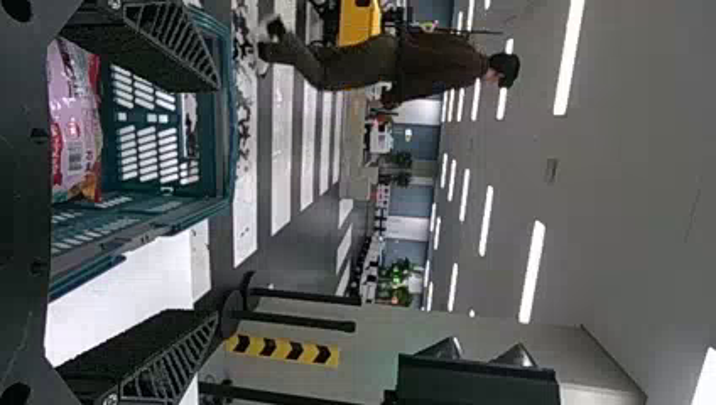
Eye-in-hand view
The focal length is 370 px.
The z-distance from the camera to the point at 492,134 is 650 centimeters.
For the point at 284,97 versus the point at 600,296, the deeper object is the point at 284,97.
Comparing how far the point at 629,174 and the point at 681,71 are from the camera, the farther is the point at 629,174.
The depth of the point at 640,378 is 226 centimeters.
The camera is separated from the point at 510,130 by 545 centimeters.
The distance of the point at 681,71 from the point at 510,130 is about 333 centimeters.
